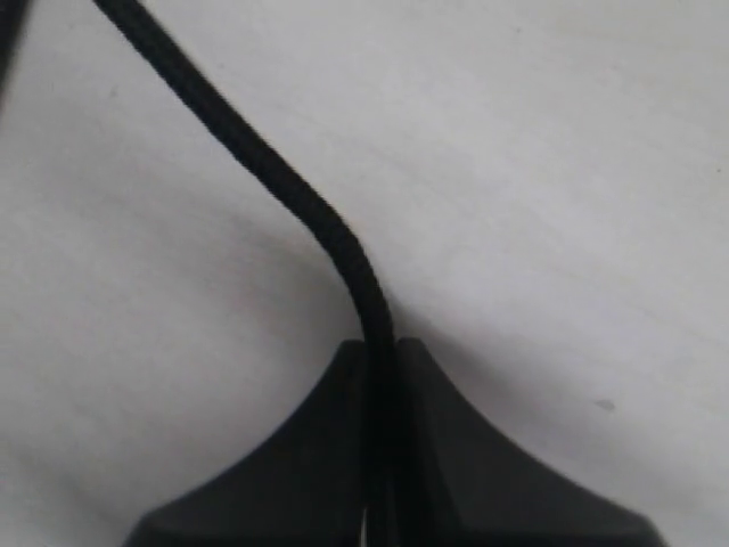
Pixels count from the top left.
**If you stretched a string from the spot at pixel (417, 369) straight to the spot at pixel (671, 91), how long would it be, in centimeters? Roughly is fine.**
Estimated: 9 centimeters.

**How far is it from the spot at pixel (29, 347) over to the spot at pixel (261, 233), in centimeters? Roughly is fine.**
The distance is about 6 centimeters.

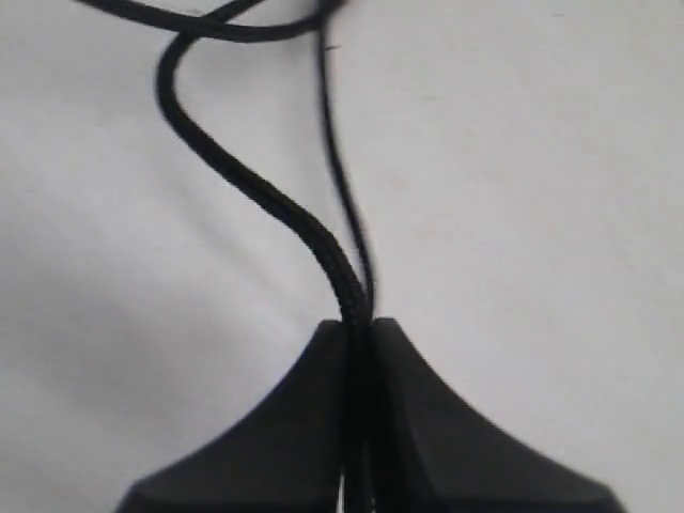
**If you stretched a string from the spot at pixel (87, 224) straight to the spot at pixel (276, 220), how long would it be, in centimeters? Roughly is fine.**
Estimated: 8 centimeters.

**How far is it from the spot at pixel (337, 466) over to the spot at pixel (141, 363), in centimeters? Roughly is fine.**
The distance is about 19 centimeters.

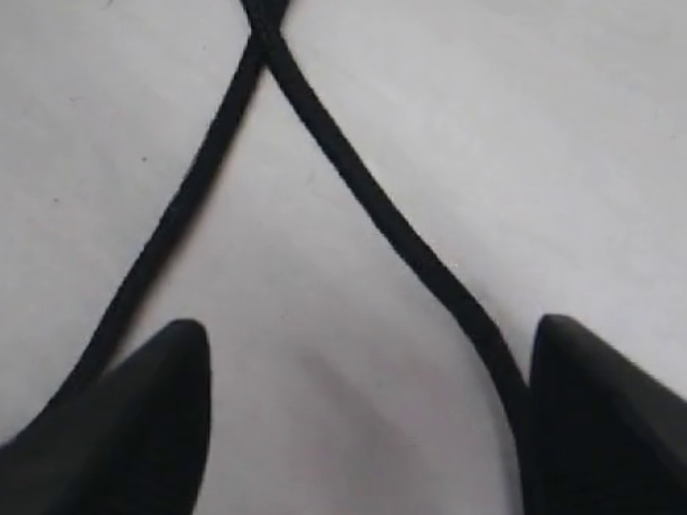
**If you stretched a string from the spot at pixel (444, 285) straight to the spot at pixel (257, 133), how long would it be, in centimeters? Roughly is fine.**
Estimated: 6 centimeters.

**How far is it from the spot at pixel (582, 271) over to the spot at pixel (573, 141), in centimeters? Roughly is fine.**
The distance is about 3 centimeters.

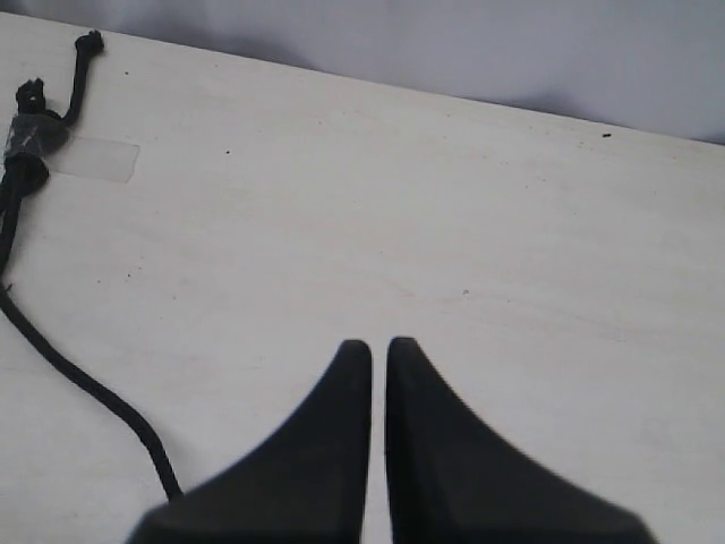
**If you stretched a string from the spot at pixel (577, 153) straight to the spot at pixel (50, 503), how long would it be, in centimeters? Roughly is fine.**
Estimated: 40 centimeters.

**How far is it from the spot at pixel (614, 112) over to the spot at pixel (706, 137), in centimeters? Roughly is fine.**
The distance is about 8 centimeters.

